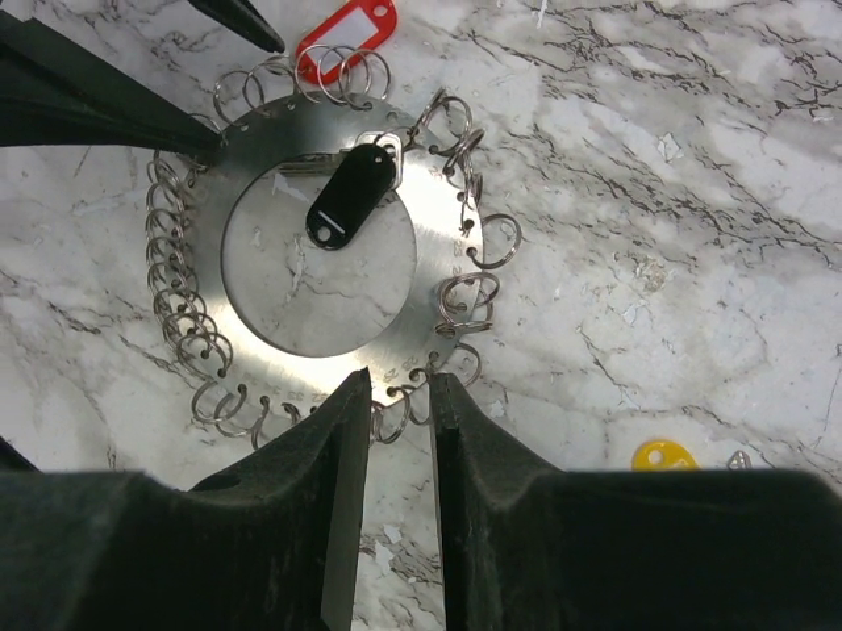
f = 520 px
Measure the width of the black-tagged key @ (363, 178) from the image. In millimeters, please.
Approximately 21 millimeters.
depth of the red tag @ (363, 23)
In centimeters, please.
Its depth is about 21.9 centimeters.
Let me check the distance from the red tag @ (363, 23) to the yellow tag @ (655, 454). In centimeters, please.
About 21.4 centimeters, straight-line.
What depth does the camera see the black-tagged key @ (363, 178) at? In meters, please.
I'd estimate 0.212 meters.
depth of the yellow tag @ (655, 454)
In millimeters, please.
199 millimeters from the camera.
